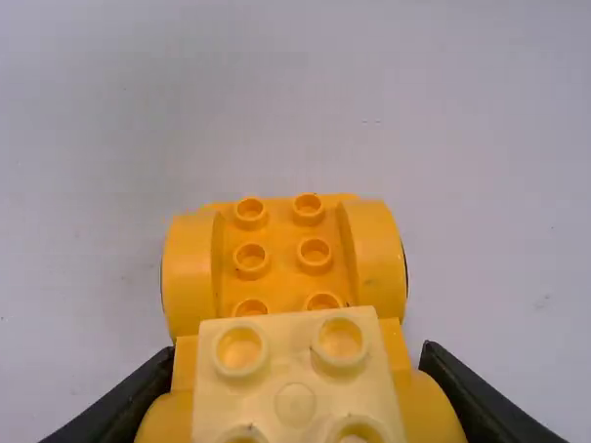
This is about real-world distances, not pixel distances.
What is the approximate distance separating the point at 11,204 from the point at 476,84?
0.682ft

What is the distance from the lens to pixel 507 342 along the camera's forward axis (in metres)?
0.103

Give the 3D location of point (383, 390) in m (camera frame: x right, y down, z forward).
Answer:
(0.015, 0.028, 0.062)

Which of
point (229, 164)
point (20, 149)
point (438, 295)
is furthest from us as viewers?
point (20, 149)

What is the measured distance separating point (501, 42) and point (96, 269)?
0.204 m

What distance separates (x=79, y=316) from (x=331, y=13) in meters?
0.200

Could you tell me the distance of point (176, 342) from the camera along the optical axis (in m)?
0.087

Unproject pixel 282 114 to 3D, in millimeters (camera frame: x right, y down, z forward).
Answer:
(-6, -48, 172)

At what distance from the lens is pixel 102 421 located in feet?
0.202

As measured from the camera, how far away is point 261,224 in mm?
105

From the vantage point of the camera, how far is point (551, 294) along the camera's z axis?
10.9 cm

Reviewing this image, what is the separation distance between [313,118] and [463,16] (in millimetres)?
107

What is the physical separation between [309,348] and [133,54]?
220 millimetres

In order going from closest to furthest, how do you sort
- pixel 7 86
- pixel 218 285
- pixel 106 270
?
pixel 218 285
pixel 106 270
pixel 7 86

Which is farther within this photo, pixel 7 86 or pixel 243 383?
pixel 7 86

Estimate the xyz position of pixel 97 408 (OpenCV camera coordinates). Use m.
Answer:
(-0.034, 0.032, 0.065)

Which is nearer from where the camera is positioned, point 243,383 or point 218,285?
point 243,383

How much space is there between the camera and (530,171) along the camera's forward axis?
136 millimetres

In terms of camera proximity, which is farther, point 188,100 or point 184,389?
point 188,100

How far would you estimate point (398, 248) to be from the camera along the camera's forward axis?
0.291ft

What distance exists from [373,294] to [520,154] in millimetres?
94

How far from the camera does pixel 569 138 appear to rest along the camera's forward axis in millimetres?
142

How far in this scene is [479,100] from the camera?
0.160 m
